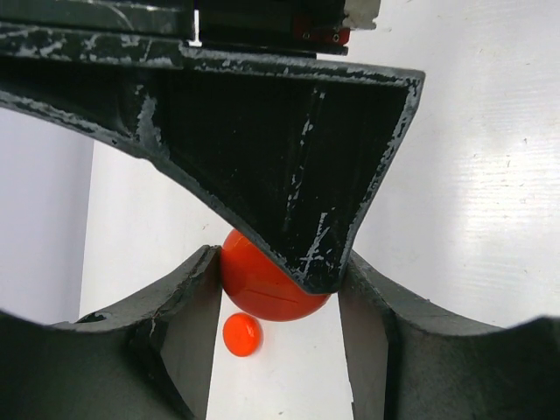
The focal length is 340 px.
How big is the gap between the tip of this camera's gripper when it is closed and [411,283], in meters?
0.203

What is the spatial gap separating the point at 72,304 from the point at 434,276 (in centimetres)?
60.0

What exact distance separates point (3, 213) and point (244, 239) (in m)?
0.556

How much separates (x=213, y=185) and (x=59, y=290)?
629 millimetres

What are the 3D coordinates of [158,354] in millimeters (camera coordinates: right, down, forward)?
(-27, 31, 74)

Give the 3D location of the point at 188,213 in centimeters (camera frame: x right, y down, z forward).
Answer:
(-12.5, 0.0, 46.6)

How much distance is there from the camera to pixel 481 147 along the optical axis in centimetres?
28.4

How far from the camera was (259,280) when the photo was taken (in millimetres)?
132

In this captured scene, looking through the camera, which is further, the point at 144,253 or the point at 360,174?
the point at 144,253

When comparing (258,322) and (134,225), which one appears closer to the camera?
(258,322)

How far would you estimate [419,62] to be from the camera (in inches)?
12.40

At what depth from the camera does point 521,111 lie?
0.889 ft

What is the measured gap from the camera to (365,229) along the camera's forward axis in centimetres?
33.4

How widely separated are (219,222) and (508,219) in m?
0.308

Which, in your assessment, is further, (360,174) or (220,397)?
(220,397)

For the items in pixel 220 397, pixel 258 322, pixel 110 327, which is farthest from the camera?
pixel 220 397

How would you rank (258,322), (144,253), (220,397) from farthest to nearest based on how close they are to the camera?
(144,253), (220,397), (258,322)

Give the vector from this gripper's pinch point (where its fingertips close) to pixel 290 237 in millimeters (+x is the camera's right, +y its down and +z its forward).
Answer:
(3, -11, -45)

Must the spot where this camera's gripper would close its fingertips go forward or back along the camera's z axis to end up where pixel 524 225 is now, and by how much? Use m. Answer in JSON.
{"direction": "forward", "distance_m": 0.116}

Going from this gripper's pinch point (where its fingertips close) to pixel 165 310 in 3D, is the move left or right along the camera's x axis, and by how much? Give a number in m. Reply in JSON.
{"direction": "left", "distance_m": 0.027}

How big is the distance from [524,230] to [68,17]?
31.1 centimetres

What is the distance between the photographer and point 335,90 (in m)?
0.082

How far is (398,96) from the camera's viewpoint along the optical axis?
7.9 cm

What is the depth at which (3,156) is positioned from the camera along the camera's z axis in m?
0.508

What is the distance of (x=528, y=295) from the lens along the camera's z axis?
0.860ft

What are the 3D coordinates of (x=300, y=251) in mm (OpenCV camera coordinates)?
(6, 12, 107)

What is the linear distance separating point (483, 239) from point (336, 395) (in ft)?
0.671
